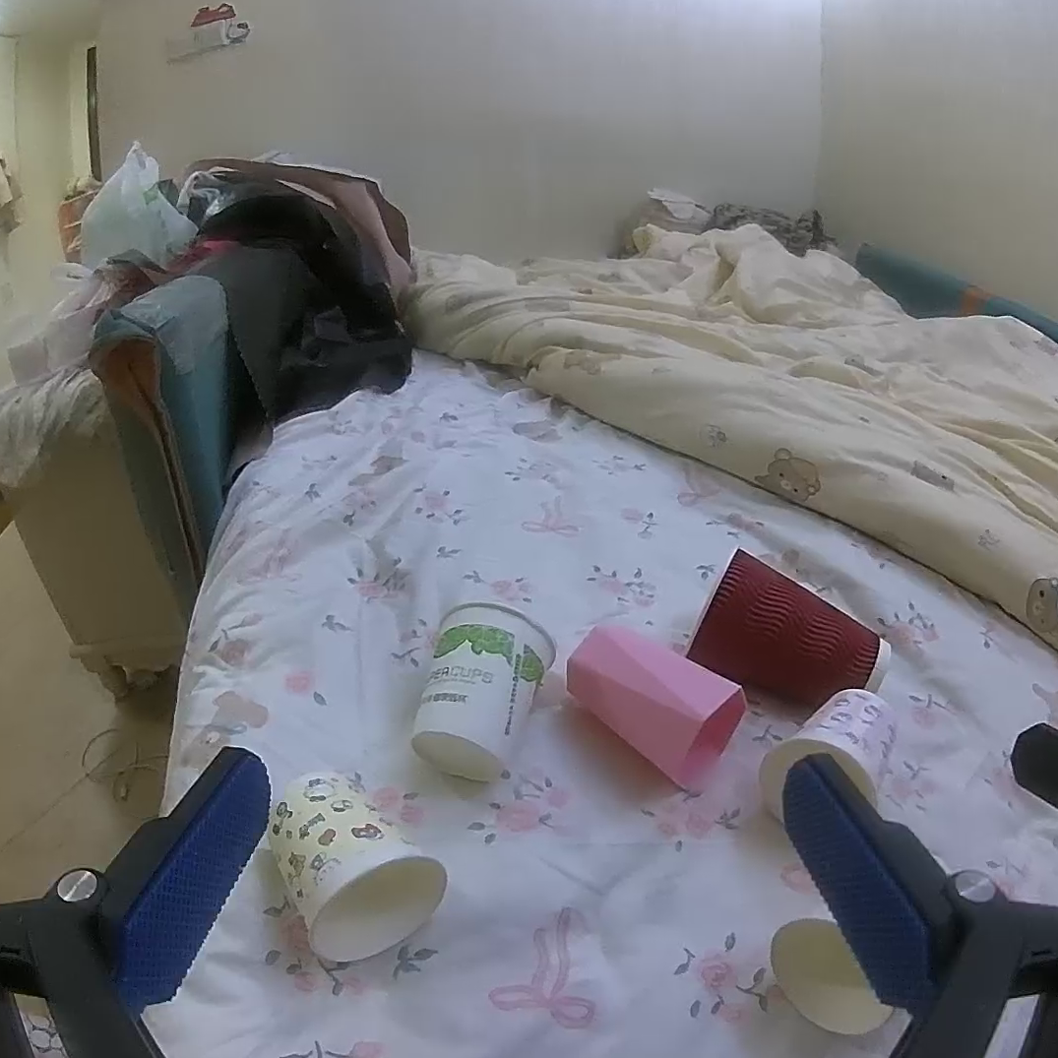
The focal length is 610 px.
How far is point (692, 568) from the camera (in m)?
0.49
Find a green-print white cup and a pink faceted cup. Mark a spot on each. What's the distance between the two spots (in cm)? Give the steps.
Green-print white cup: at (483, 688), depth: about 30.6 cm
Pink faceted cup: at (653, 704), depth: about 31.0 cm
Difference across the image: about 8.9 cm
Depth difference = 31.0 - 30.6 = 0.4 cm
Distance = sqrt(difference across the image^2 + depth difference^2) = sqrt(8.9^2 + 0.4^2) = 8.9 cm
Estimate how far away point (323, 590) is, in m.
0.43
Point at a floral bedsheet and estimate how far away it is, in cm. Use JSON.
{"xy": [599, 1053], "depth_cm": 20.3}
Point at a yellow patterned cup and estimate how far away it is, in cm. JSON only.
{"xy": [348, 871], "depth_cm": 20.8}
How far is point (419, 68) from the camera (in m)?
1.07
